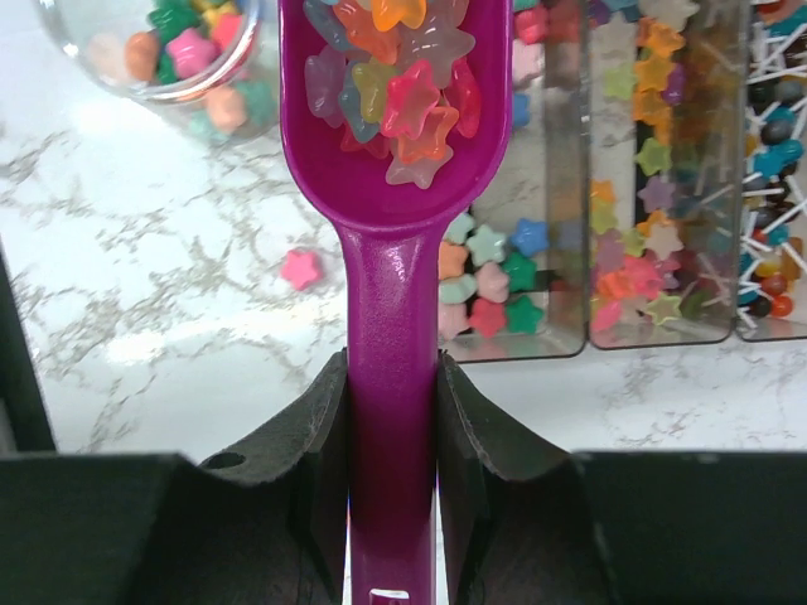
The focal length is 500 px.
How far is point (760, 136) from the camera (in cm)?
27.8
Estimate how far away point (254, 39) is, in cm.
25.0
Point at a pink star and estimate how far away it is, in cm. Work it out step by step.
Position in the image: (300, 270)
Opposite edges: (281, 270), (320, 270)
Span in pixels = 320 - 281 = 39 px
True span ≈ 2.3 cm
Depth = focal length * true span / span in pixels = 500 * 2.3 / 39 = 29.5 cm
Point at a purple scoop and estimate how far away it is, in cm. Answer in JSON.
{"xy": [391, 227], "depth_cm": 11.0}
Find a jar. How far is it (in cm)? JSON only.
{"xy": [225, 101], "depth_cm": 25.1}
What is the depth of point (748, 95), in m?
0.278
